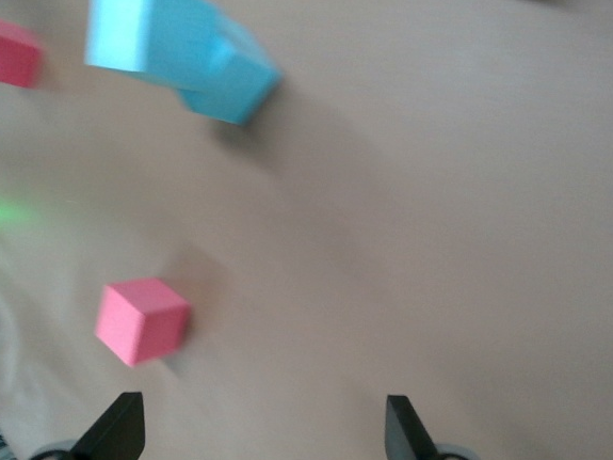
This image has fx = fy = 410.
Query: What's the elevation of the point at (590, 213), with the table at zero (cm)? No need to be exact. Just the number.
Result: 0
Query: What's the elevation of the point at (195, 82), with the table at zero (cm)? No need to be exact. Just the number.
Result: 7
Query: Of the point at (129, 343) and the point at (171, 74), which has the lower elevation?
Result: point at (129, 343)
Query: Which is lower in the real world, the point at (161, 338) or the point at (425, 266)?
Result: point at (425, 266)
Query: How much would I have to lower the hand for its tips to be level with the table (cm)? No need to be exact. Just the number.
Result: 17
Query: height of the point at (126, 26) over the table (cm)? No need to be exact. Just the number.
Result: 13
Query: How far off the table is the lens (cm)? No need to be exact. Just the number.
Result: 30
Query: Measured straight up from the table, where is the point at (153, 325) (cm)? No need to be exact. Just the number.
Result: 5
